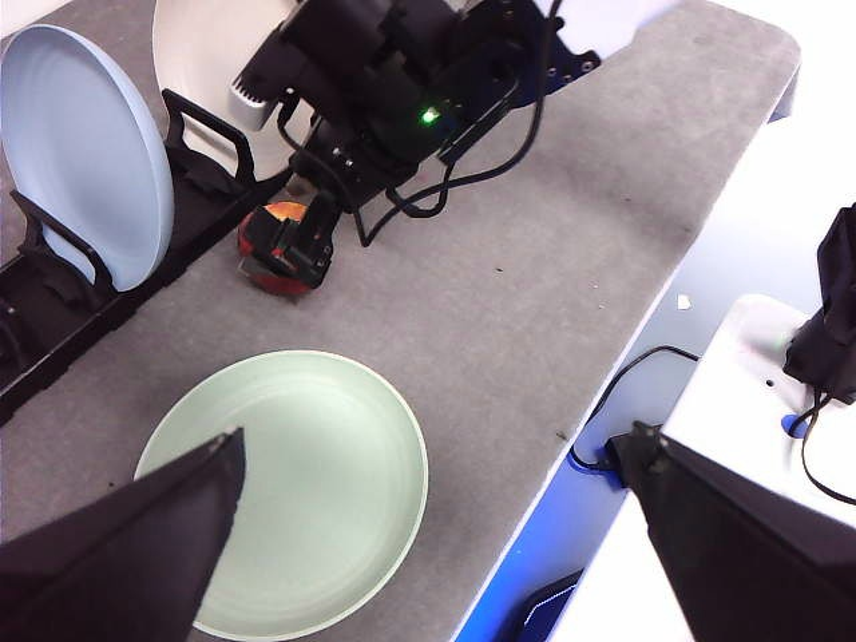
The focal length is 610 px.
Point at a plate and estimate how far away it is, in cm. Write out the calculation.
Location: (331, 507)
Edges: (242, 363), (343, 616)
Size in the image = sqrt((343 - 242)^2 + (616 - 363)^2) = 272 px
Real size: about 19.7 cm
Depth = focal length * real size / size in the image = 610 * 19.7 / 272 = 44.2 cm
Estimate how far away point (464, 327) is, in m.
0.525
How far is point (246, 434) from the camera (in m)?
0.462
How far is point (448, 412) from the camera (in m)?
0.481
